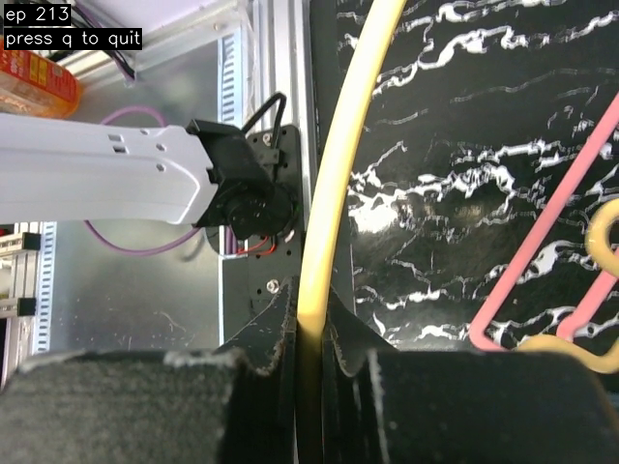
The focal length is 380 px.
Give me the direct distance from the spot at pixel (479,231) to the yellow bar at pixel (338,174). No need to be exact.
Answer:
I get 28 cm.
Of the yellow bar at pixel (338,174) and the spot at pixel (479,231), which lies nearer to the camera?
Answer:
The yellow bar at pixel (338,174), I think.
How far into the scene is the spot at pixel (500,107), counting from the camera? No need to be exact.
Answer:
35 cm from the camera.
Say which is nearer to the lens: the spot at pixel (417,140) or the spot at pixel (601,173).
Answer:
That's the spot at pixel (601,173).
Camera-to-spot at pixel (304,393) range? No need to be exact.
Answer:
10 cm, roughly.
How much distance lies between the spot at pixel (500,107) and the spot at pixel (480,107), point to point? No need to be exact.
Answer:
I'd say 2 cm.
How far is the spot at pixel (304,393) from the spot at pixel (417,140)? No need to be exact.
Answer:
It's about 33 cm.
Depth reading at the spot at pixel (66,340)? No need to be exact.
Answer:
57 cm, roughly.
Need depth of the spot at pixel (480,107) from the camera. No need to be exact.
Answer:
Approximately 36 cm.
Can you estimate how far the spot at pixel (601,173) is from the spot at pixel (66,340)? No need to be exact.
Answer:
70 cm
